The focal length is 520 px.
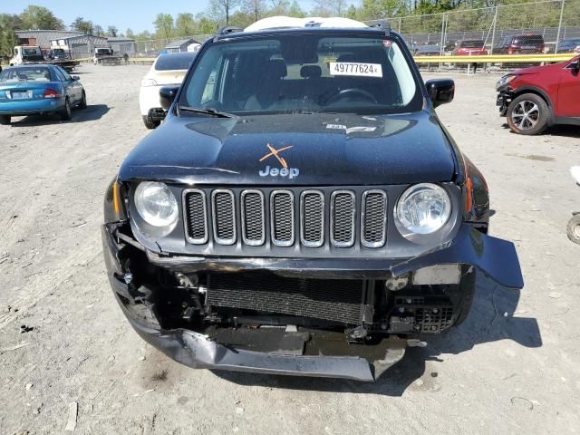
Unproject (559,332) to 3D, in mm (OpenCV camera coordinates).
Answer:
(1807, 769, 3461)

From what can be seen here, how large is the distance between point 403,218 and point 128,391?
5.96ft

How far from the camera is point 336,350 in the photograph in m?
2.67

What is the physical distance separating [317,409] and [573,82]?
8854 mm

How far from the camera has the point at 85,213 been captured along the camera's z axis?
19.5 ft

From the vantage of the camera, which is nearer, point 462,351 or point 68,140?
point 462,351

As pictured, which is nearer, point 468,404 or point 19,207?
point 468,404

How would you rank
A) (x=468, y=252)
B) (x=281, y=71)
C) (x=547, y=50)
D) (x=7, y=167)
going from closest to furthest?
(x=468, y=252), (x=281, y=71), (x=7, y=167), (x=547, y=50)

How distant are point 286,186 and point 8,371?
2.10 m

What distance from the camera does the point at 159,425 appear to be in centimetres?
268

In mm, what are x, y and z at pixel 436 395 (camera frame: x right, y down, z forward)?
(814, 990, 2871)

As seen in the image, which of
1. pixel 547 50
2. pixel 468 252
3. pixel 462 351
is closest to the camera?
pixel 468 252

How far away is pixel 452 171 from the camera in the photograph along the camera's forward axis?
2.47 m

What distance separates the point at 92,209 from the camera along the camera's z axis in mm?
6070

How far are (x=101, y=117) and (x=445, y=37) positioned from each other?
21417mm

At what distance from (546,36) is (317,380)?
25133mm

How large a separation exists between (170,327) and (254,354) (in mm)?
502

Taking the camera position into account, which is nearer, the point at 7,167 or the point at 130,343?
the point at 130,343

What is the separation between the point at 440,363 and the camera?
3148mm

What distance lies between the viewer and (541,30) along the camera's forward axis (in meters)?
23.5

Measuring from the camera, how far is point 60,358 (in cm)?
323

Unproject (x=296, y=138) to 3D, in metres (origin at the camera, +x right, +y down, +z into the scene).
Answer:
(0.04, -0.43, 2.79)

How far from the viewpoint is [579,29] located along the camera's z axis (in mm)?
22469
